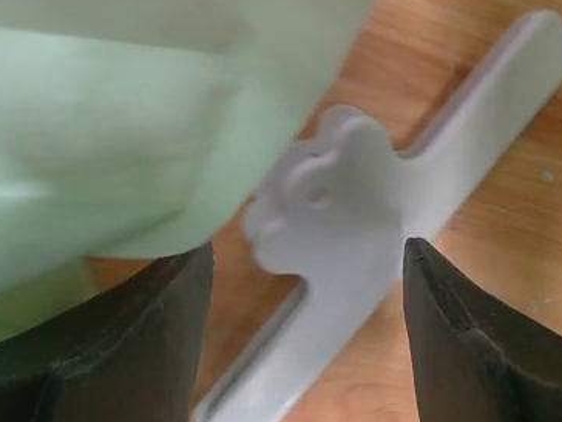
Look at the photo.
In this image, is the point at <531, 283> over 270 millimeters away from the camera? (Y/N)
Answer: N.
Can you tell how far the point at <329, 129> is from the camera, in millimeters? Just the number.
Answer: 162
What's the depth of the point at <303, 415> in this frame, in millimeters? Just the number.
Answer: 179
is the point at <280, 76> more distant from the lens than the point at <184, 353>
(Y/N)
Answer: Y.
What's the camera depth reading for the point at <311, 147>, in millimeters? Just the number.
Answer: 163
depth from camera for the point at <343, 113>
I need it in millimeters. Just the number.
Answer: 161
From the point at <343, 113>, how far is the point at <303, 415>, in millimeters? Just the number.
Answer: 88
